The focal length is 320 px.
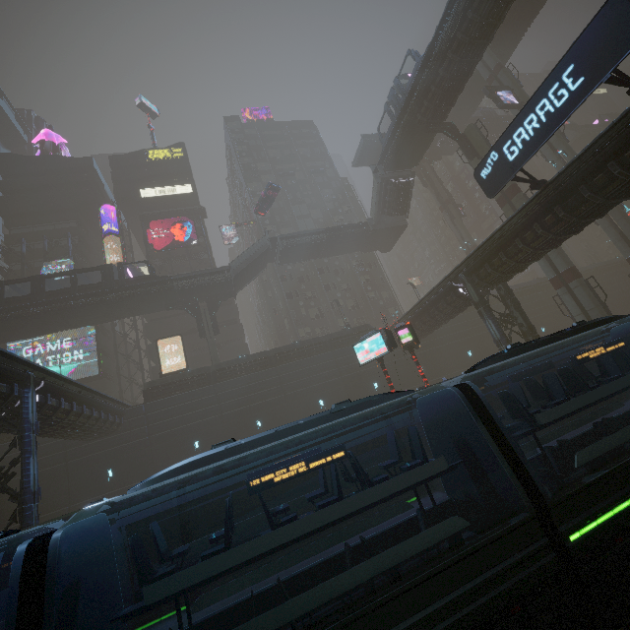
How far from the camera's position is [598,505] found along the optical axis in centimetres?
631

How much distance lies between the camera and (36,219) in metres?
45.1

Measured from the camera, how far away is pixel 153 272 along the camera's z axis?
33.4 metres

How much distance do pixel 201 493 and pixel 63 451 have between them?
11.4 meters

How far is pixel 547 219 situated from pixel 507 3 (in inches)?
734

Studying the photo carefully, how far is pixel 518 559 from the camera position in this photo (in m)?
5.60

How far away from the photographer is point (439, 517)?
6.57m

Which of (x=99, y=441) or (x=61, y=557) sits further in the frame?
(x=99, y=441)

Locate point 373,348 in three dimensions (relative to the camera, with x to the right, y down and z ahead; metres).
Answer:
(3.74, 2.17, 20.12)

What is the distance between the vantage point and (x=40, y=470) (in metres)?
24.5

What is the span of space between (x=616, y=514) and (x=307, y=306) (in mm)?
41731

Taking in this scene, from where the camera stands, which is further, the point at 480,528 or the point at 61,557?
the point at 480,528

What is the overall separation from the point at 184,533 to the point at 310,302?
124ft

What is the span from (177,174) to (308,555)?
5808cm

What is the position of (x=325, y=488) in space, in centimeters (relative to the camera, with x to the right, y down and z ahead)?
(23, 388, 703)

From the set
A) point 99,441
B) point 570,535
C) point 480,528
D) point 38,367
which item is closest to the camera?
point 570,535

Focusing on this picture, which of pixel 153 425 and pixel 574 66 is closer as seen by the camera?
pixel 574 66

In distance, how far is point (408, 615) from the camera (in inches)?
197

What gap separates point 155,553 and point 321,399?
17.5m

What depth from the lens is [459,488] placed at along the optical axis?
25.8ft

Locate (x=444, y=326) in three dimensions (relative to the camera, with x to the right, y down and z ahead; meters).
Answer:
(15.08, 1.32, 36.69)

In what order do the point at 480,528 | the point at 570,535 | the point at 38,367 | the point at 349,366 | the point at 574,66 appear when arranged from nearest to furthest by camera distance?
the point at 570,535
the point at 480,528
the point at 574,66
the point at 38,367
the point at 349,366

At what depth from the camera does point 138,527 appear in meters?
24.0
